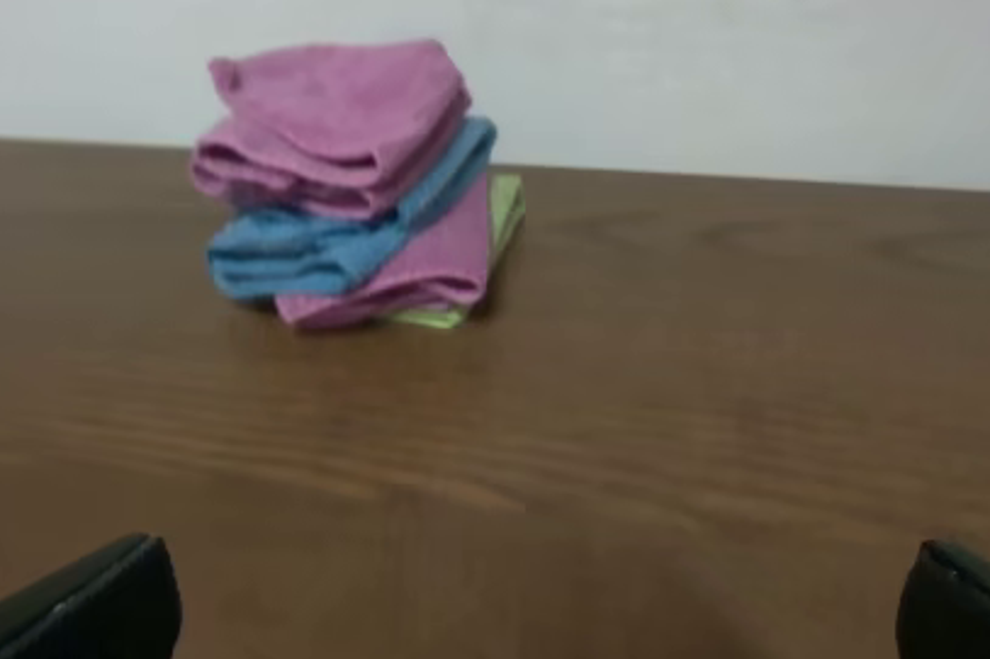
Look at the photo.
Query: Operator check: the folded blue cloth at [344, 241] left or right of TCP?
[A] left
[B] right
Result: [A]
Query: How far forward must the end effector still travel before its fingertips come level with the folded blue cloth at [344, 241]?
[A] 7.4 inches
[B] 11.7 inches
Result: [B]
